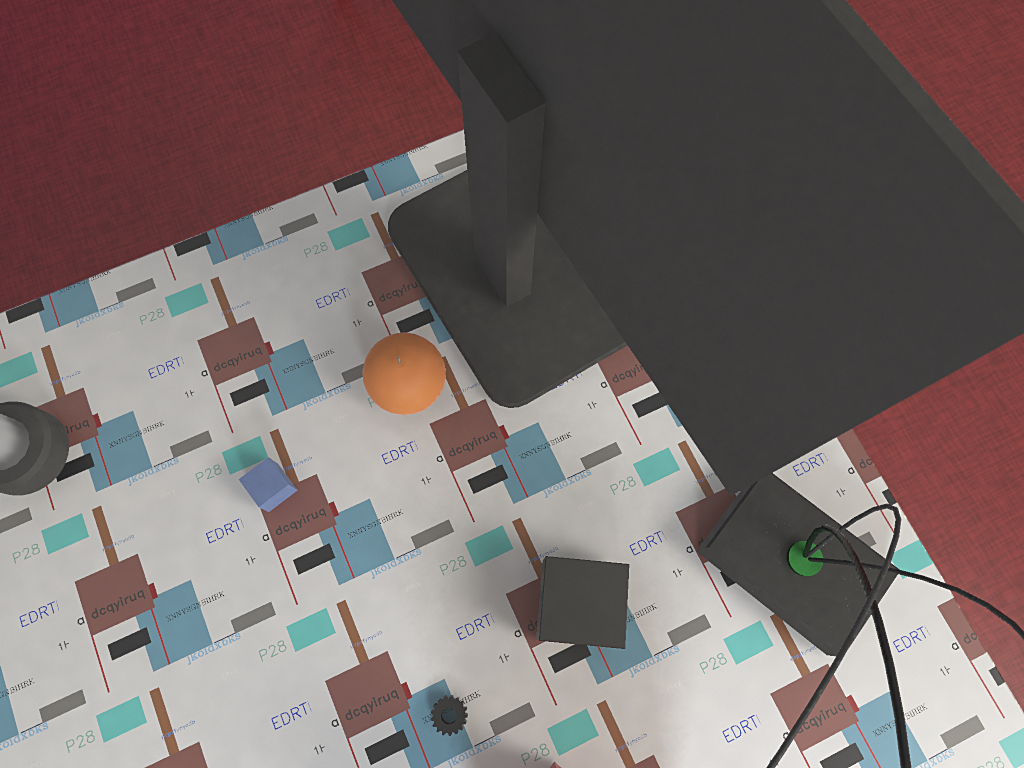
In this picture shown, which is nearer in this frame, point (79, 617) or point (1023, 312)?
point (1023, 312)

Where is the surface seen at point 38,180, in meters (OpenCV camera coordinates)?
(-0.910, -0.391, 1.528)

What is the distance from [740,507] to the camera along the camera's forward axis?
2.047ft

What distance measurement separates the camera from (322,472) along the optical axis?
0.67 m

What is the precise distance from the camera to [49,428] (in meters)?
0.64

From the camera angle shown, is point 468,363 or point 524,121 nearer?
point 524,121

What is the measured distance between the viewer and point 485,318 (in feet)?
2.28

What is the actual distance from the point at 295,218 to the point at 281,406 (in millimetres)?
179

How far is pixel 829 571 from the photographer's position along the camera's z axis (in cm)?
61.0

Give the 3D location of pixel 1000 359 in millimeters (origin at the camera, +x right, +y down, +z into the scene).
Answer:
(884, -44, 1438)

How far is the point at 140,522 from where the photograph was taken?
652 millimetres

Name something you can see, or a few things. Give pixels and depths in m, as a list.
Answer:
- monitor [709,215]: 0.346 m
- box [583,602]: 0.584 m

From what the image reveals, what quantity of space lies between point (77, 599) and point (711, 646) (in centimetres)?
50.6

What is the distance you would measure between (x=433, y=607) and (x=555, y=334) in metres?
0.25

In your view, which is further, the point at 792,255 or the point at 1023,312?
the point at 792,255

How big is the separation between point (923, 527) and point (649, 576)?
925mm

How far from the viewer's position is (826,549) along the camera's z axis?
0.61m

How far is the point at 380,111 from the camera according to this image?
157.7cm
